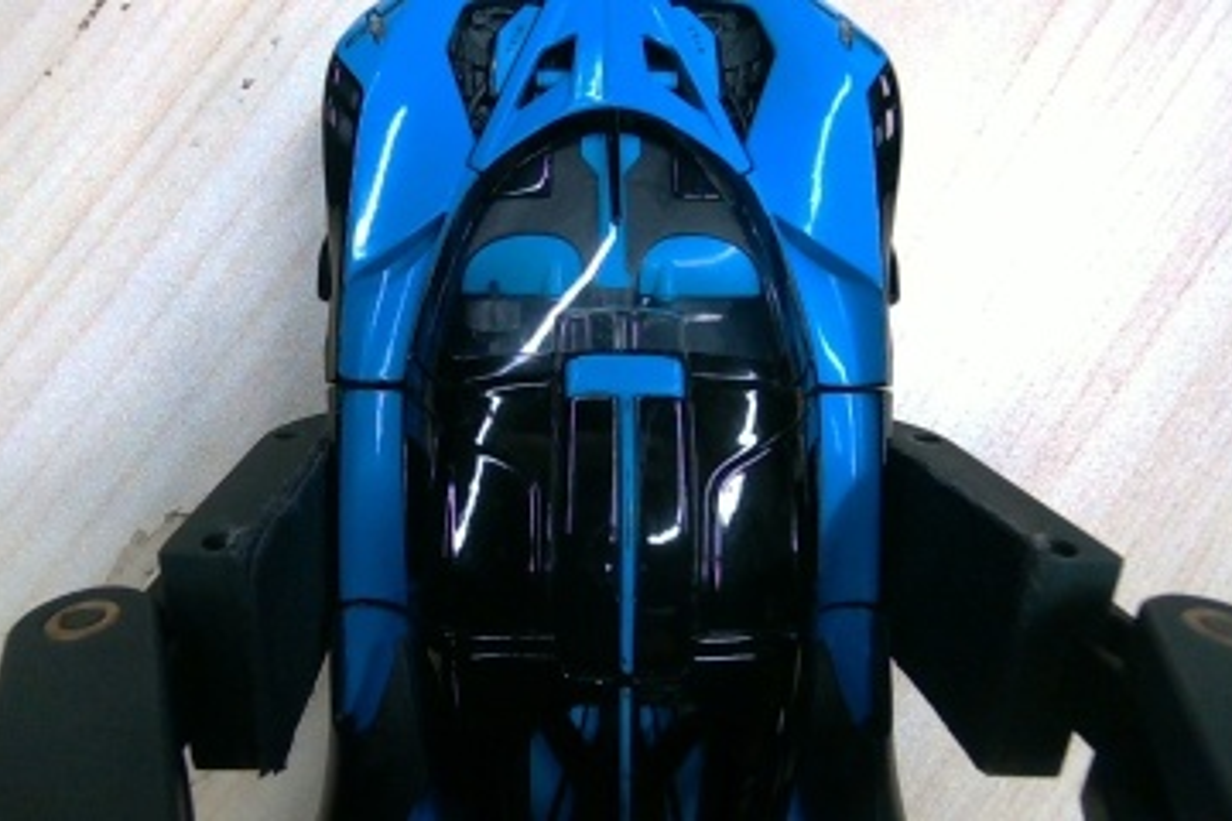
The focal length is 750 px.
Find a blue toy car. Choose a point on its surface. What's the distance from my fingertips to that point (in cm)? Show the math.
Where the fingertips would meet: pixel (593, 460), depth ≈ 11.4 cm
Blue toy car: pixel (607, 282), depth ≈ 7.3 cm
Ahead = object depth - fingertip depth = 7.3 - 11.4 = -4.1 cm
Right of the fingertips ≈ -0.2 cm
Down from the fingertips ≈ -2.0 cm
Total distance = √(ahead² + right² + down²) = √((-4.1)² + (-0.2)² + (-2.0)²) = 4.6 cm
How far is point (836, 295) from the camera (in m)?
0.074
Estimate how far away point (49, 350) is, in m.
0.112
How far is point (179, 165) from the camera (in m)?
0.113
